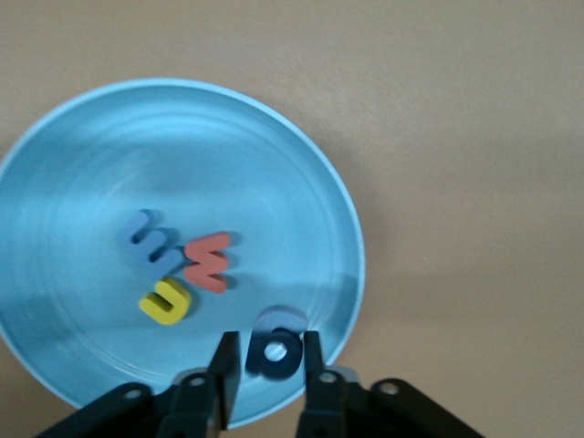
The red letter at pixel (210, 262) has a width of 0.02 m.
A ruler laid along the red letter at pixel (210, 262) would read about 0.03 m.
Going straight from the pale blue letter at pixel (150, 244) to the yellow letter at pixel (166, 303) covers 0.04 m.
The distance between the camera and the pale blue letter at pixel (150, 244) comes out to 0.19 m.
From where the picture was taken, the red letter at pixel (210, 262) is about 0.20 m away.
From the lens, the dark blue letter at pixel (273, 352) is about 0.15 m away.
